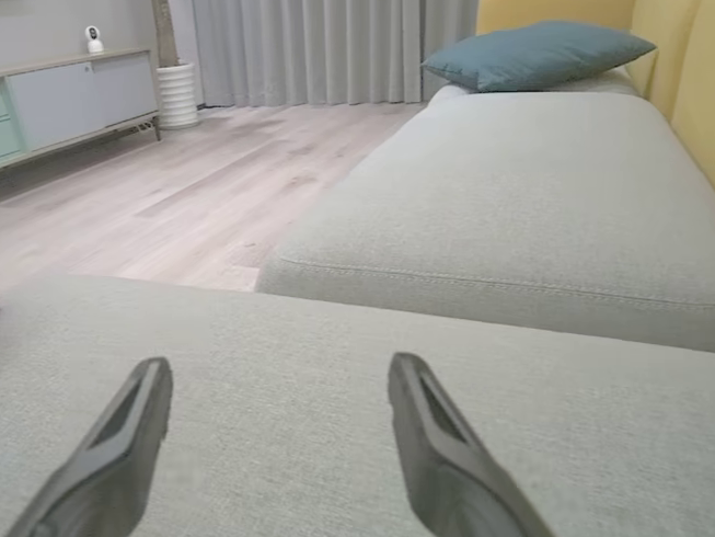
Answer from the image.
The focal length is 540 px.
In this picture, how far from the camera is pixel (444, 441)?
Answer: about 0.09 metres
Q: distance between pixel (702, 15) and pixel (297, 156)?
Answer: about 1.66 metres
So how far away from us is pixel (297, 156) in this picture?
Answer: about 2.60 metres
